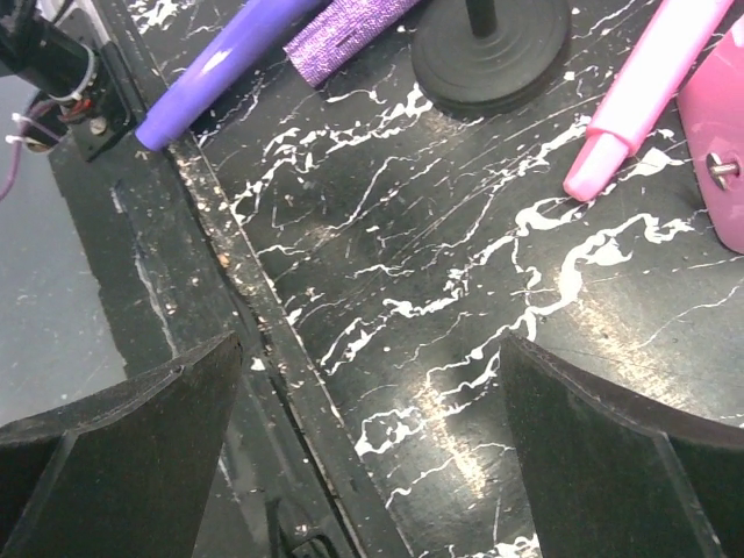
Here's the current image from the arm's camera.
How distant is the plain purple microphone at (262, 22) from the gripper fingertips?
a. 16.1 cm
b. 3.8 cm
c. 33.1 cm
d. 7.8 cm
-> c.
